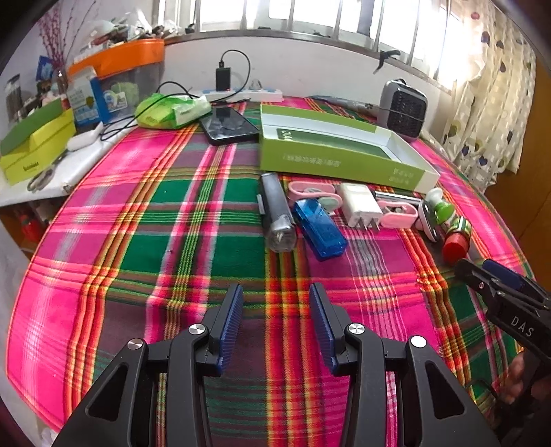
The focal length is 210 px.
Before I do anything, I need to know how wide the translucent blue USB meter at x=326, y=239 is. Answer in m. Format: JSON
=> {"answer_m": 0.025}
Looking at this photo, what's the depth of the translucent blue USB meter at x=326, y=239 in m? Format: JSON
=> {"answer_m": 0.147}
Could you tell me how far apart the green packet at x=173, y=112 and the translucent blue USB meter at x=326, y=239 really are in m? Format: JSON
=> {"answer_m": 0.307}
